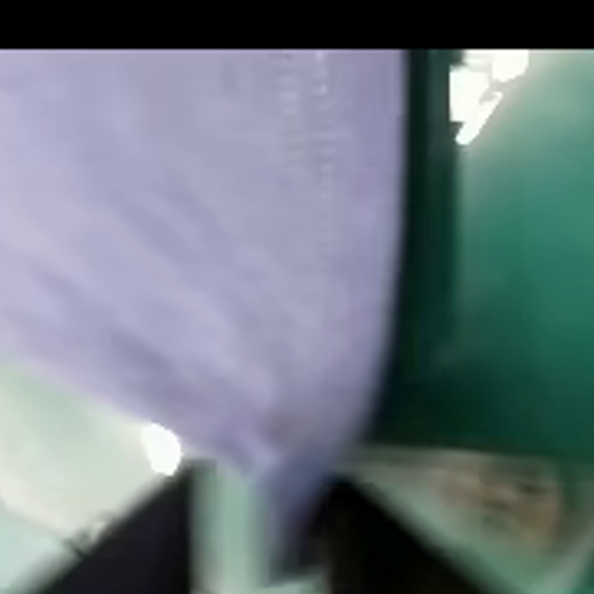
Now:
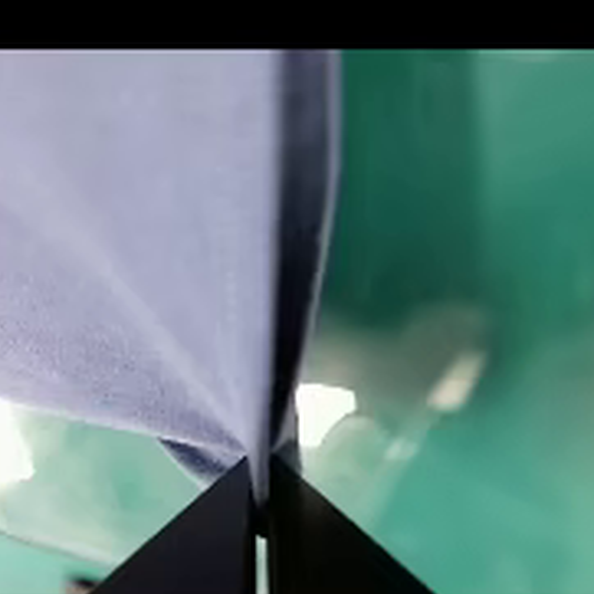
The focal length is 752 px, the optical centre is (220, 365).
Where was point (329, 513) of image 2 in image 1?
on the gripper
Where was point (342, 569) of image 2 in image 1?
on the gripper
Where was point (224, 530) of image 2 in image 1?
on the gripper
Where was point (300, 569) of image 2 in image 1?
on the gripper
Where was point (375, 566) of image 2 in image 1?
on the gripper
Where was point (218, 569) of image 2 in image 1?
on the gripper
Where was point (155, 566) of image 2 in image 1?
on the gripper
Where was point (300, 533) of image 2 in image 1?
on the gripper
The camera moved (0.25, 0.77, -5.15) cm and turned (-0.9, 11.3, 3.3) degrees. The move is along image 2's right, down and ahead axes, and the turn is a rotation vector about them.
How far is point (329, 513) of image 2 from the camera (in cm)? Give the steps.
Same point in image 1: it moves with the camera, so can't triangulate
Depth by eye ≈ 13.3 cm
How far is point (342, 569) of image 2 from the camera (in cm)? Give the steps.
Same point in image 1: it moves with the camera, so can't triangulate
Depth by eye ≈ 11.1 cm
